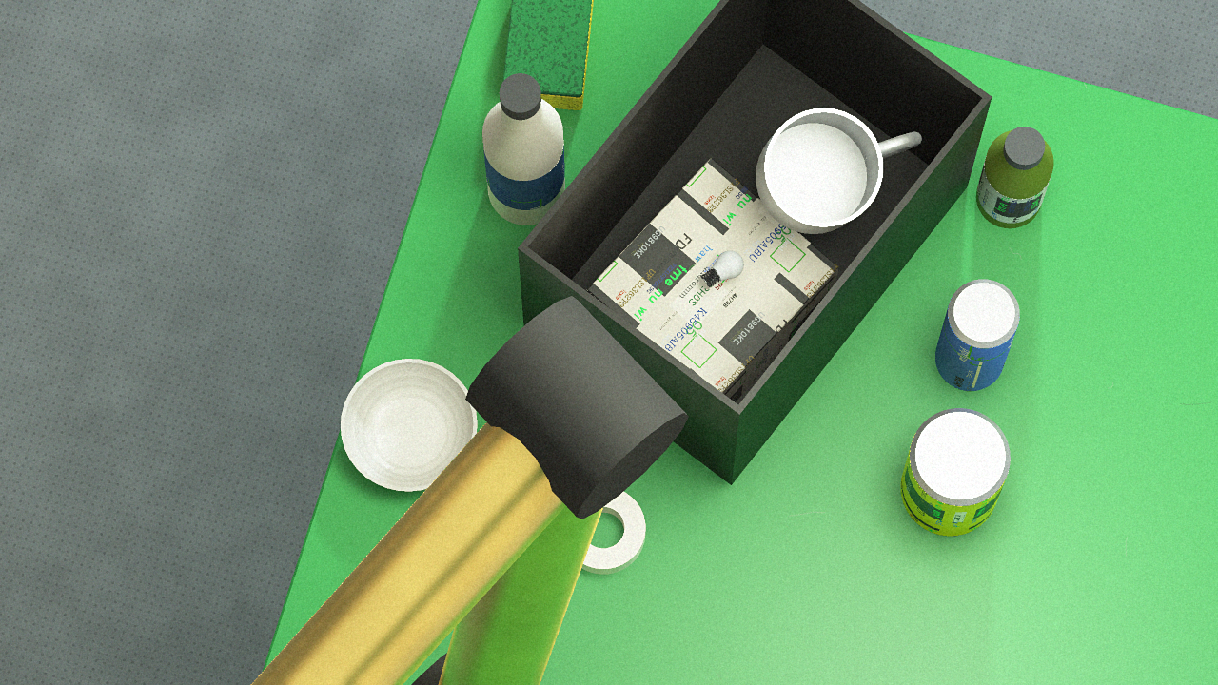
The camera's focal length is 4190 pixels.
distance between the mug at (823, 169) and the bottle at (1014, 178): 0.14 meters.
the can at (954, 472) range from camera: 3.07 meters.
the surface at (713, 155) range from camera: 3.24 meters.
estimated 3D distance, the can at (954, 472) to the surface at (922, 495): 0.03 meters.
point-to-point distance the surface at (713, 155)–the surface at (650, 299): 0.17 meters.
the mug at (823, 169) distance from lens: 3.14 meters.
